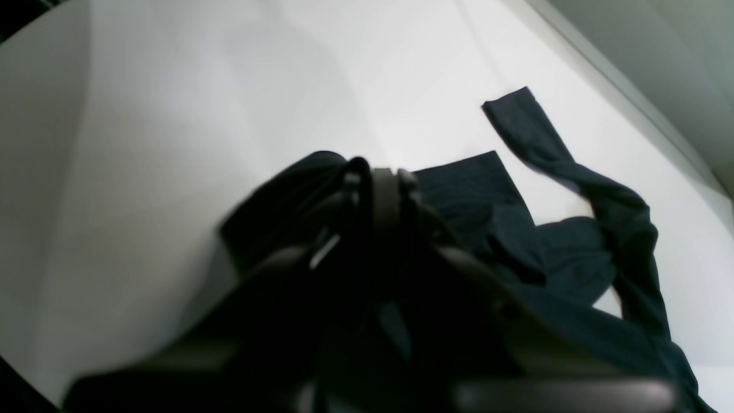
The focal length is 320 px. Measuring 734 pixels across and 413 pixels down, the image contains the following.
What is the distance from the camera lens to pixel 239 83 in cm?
25.3

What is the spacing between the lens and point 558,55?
1.701ft

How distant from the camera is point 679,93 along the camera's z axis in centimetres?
56.5

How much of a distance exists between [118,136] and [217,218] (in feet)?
0.261

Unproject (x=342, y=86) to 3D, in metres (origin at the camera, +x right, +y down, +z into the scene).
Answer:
(-0.022, -0.111, 0.296)

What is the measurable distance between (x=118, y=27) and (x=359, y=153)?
19.7cm

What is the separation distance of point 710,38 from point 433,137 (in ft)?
1.829

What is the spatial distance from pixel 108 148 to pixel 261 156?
9.0 cm

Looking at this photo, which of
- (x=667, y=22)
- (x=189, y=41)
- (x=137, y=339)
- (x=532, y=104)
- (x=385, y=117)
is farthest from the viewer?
(x=667, y=22)

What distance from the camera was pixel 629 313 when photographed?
32.6 cm

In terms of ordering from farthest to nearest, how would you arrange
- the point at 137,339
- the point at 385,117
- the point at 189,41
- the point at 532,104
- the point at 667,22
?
the point at 667,22 → the point at 532,104 → the point at 385,117 → the point at 189,41 → the point at 137,339

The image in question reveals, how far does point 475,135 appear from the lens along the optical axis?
0.349 m

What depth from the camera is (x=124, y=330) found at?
0.167 metres

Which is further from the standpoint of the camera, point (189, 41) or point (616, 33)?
point (616, 33)

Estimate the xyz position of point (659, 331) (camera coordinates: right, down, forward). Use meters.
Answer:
(0.300, 0.128, 0.315)

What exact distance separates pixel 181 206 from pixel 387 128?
0.601 ft

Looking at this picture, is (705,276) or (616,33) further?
(616,33)

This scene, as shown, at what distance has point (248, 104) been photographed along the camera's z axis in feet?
0.813

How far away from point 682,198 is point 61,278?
30.42 inches

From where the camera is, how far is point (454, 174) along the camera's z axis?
11.81 inches

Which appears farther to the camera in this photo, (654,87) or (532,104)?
(654,87)

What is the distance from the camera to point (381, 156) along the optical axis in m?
0.282

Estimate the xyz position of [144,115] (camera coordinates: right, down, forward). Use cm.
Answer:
(-14.8, -6.1, 21.3)
